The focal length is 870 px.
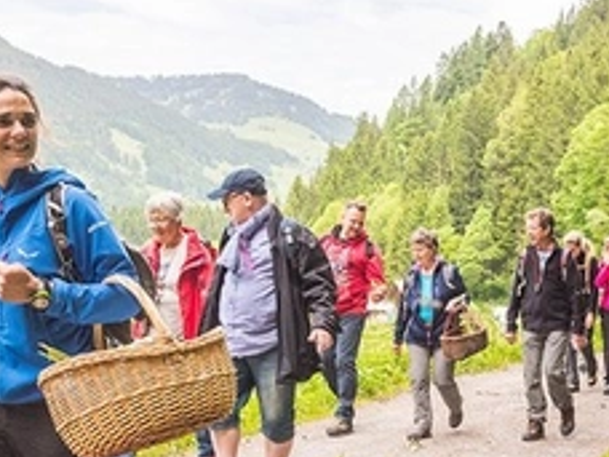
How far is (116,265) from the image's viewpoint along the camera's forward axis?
3689 millimetres

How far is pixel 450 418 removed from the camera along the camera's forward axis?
985 centimetres

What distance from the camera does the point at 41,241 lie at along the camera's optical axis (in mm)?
3597

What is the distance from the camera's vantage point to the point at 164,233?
768cm

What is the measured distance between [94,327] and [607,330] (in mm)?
10132

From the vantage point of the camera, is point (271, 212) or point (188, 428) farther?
point (271, 212)

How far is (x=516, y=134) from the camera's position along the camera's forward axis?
251 feet

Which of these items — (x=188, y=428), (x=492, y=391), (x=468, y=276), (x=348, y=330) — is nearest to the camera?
(x=188, y=428)

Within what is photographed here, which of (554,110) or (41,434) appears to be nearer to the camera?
(41,434)

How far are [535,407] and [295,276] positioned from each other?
373 cm

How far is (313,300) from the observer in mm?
6423

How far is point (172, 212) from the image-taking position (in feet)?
24.9

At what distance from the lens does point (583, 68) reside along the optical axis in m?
79.9

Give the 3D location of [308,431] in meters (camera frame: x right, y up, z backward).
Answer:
(0.05, -2.42, -10.19)

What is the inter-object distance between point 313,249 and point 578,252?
22.7ft

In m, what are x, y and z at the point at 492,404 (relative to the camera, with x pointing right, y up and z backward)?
(2.56, -2.40, -11.56)

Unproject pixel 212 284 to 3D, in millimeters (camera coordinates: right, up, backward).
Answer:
(-703, -445, -6729)

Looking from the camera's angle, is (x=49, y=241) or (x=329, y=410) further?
(x=329, y=410)

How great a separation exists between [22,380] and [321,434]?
6.88m

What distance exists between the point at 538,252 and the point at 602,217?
158ft

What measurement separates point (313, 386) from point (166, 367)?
9.58m

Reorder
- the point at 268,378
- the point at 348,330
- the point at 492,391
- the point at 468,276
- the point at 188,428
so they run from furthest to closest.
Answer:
the point at 468,276, the point at 492,391, the point at 348,330, the point at 268,378, the point at 188,428

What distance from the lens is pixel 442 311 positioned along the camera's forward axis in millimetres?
9175
